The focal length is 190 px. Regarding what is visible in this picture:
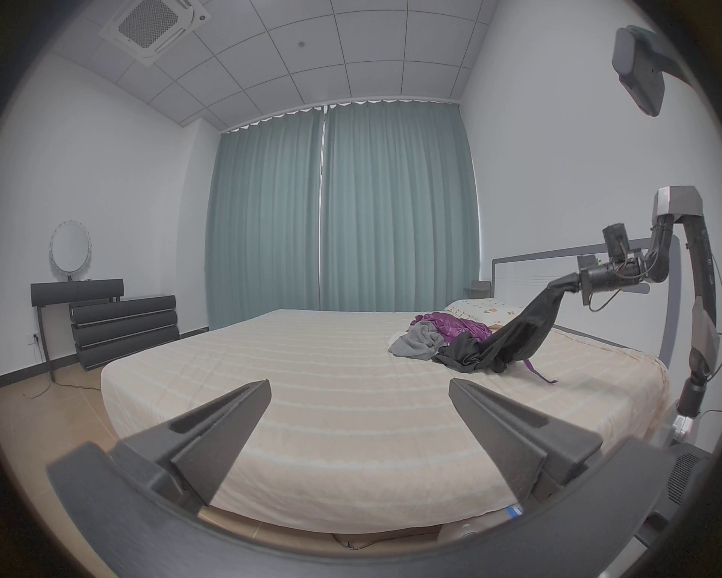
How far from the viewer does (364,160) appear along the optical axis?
189.5 cm

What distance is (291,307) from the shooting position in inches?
81.95

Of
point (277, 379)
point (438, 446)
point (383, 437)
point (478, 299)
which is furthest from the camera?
point (478, 299)

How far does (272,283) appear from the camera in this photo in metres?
2.088

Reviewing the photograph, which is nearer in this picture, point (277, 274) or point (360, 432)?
point (360, 432)

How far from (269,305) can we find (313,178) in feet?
4.980

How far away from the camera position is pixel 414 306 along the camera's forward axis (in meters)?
1.951

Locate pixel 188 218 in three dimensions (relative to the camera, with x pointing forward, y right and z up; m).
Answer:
(1.839, -2.127, 0.878)

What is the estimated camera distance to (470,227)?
6.028 ft

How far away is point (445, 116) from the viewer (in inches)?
68.97

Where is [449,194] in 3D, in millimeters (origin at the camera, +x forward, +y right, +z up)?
(1835, 942, 999)

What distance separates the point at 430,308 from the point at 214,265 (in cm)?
265.8

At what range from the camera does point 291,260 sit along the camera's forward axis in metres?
2.047

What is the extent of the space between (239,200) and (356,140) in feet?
5.217

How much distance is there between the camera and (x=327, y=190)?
6.412ft

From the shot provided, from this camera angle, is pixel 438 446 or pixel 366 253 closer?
pixel 438 446

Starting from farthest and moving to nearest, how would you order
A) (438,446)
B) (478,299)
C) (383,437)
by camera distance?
(478,299)
(383,437)
(438,446)

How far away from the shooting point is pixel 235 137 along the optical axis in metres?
2.036

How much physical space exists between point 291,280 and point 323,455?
6.419 feet

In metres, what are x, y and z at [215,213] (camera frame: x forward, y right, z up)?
(2.115, -1.910, 0.998)

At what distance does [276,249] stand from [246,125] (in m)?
2.000

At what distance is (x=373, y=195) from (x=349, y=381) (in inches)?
73.54

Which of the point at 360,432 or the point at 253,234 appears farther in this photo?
the point at 253,234
